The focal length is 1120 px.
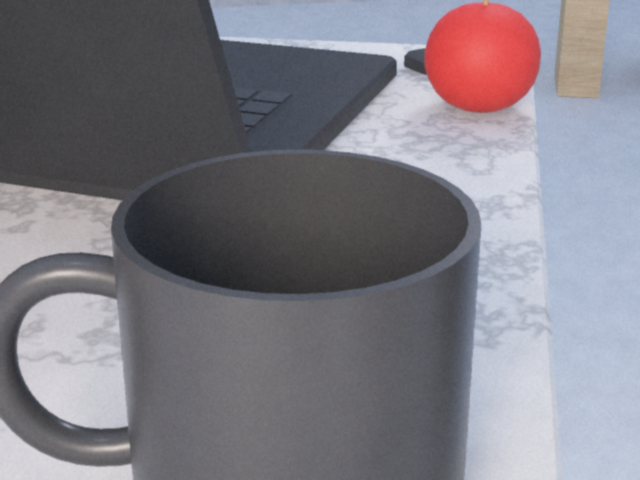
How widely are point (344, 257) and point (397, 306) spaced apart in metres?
0.081

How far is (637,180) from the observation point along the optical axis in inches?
97.27

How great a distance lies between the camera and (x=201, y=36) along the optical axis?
15.75 inches

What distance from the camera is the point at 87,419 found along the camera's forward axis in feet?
1.120

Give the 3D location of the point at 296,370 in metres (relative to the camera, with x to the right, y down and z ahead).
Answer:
(-0.005, 0.027, 0.234)

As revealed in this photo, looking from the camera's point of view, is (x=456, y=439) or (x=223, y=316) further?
(x=456, y=439)

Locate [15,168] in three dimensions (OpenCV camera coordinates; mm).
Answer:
(-136, -32, 502)

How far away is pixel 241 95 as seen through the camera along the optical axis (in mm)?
589

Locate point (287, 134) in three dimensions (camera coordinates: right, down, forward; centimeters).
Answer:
(-1.6, -5.1, 53.7)

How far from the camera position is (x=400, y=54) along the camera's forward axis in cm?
70.6

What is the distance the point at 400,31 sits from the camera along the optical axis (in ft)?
11.898

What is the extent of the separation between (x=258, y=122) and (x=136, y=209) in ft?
0.922

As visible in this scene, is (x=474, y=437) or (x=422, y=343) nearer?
(x=422, y=343)

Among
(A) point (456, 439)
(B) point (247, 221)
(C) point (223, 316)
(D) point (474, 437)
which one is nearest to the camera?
(C) point (223, 316)

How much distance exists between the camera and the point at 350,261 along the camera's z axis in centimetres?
31.5

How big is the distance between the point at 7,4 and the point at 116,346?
5.43 inches

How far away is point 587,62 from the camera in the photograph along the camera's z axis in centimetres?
295.5

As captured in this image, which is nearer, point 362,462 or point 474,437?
point 362,462

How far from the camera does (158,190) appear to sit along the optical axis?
28.6 centimetres

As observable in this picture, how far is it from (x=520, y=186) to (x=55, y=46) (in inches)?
8.45

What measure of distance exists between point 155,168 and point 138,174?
1.1 cm

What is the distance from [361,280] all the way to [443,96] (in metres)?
0.296

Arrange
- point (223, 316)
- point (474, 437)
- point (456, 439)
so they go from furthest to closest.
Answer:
point (474, 437), point (456, 439), point (223, 316)
